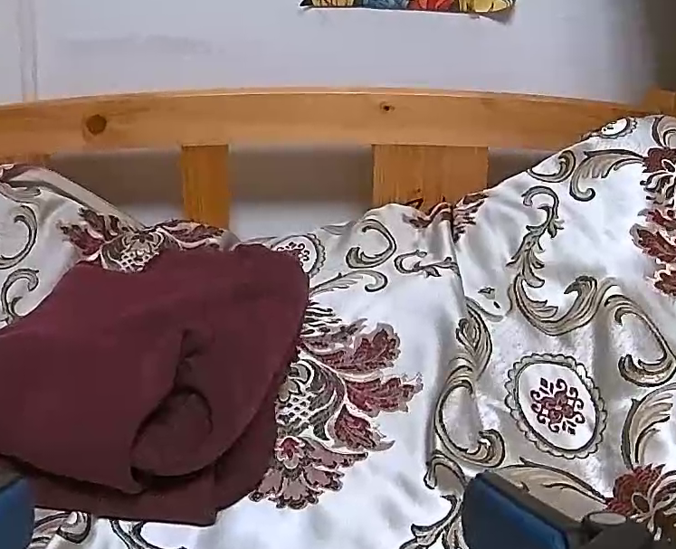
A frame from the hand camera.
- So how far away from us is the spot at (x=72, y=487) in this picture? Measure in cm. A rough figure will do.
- The spot at (x=72, y=487) sits about 33 centimeters away.
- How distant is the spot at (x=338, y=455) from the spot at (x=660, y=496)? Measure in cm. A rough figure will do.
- Estimated: 19 centimeters.
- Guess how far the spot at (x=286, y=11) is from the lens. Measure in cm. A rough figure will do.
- Its depth is about 68 centimeters.
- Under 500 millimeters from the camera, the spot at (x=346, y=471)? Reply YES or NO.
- YES
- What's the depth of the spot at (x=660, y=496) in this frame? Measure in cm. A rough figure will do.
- The depth is 32 centimeters.
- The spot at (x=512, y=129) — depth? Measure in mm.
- 659 millimeters or so.
